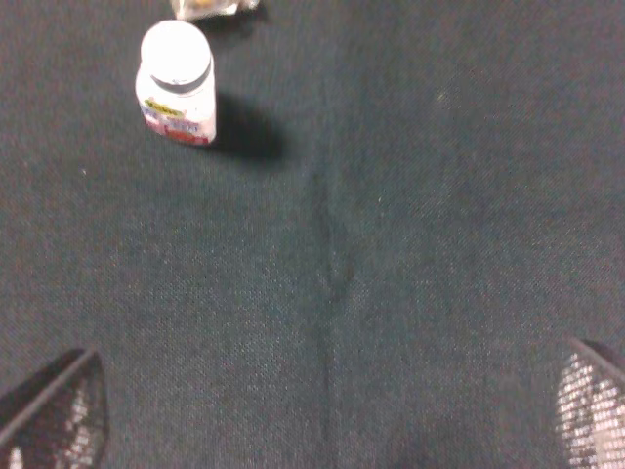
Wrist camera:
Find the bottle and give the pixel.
(178, 83)
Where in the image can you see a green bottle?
Not visible
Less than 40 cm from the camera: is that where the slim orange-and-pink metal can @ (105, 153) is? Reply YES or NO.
No slim orange-and-pink metal can in this image
